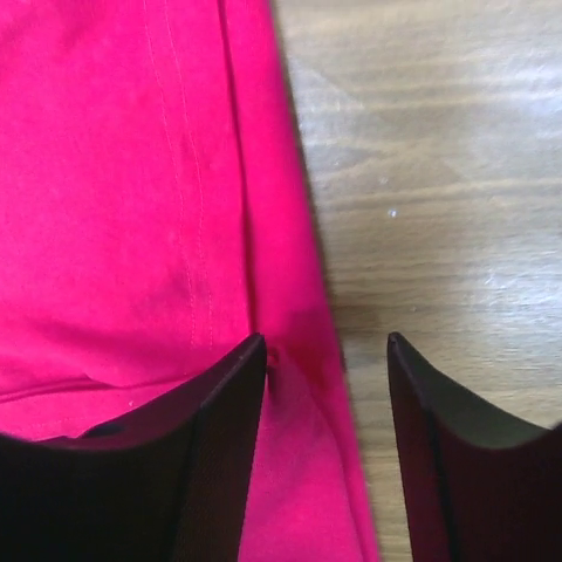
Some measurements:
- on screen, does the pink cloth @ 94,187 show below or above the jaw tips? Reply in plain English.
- In the photo, the pink cloth @ 94,187 is above the jaw tips.
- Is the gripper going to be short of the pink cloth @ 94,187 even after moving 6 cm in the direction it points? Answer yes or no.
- No.
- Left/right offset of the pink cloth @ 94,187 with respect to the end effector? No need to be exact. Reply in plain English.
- Roughly 8 cm to the left for the pink cloth @ 94,187.
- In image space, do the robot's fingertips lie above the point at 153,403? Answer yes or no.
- Yes.
